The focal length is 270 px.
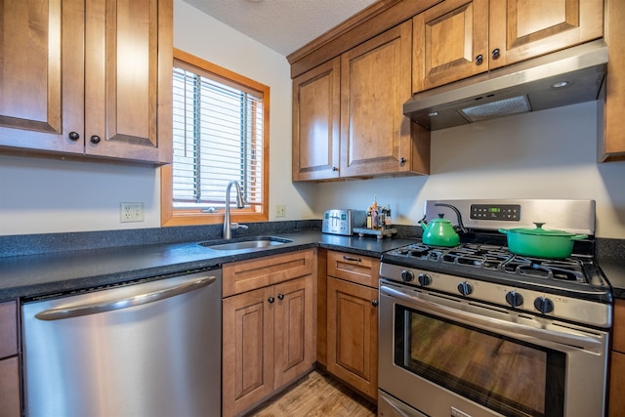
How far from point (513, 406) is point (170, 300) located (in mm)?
1393

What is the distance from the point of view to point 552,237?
1.19 m

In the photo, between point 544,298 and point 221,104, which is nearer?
point 544,298

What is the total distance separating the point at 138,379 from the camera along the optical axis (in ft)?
3.37

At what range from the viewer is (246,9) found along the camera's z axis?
1.74m

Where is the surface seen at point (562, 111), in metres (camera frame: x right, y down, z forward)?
(1.31, -0.51, 1.41)

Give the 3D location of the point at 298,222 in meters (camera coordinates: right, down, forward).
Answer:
(-0.13, 0.12, 2.42)

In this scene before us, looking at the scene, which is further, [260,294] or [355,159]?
[355,159]

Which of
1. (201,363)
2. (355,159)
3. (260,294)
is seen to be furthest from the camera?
(355,159)

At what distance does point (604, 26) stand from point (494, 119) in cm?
59

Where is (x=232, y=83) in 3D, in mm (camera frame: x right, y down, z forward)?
(-590, -926, 1989)

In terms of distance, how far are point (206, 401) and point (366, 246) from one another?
1.11m

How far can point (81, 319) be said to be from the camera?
0.90m

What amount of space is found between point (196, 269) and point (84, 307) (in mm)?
386

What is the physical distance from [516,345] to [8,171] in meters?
2.22

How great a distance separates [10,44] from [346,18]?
5.64 feet

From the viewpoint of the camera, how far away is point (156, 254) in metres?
1.29

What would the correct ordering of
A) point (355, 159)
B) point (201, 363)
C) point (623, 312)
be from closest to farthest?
point (623, 312)
point (201, 363)
point (355, 159)

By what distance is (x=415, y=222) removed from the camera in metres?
1.95

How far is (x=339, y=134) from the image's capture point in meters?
2.00

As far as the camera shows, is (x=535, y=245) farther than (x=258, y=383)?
No

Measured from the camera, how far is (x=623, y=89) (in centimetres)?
103

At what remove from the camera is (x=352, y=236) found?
2.02 m
